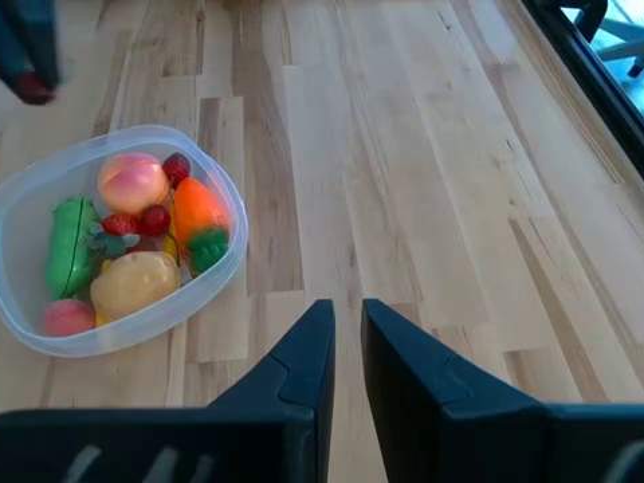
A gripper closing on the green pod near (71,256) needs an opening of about 3 centimeters.
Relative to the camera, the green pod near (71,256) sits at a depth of 31 centimeters.
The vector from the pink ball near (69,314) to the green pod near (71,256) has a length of 5 centimeters.
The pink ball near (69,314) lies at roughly 29 centimeters from the camera.
